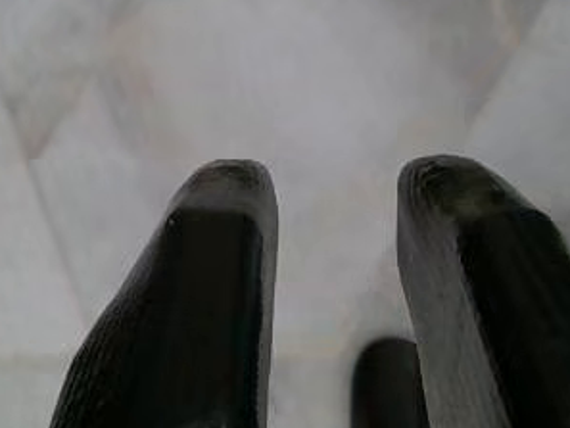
distance the spot at pixel (463, 131) and the spot at pixel (286, 18)
(Unit: cm) Digits only.
=> 19.9
Would you say the spot at pixel (557, 22) sits under 130 centimetres away from the camera? True or false?
=> True
Give the 3D distance separating the spot at pixel (557, 22) and the spot at pixel (329, 121). (Unit: cm) Digits only.
=> 23.6
What distance separates the spot at pixel (463, 131) from the camera? (Unit: cm) Digits only.
=> 71.2
Can you tell how far the spot at pixel (432, 29) is from the camera? (Unit: cm) Digits only.
=> 72.9
What's the z-distance of the spot at pixel (329, 121) from the camera? (Unit: cm) Digits only.
=> 72.3
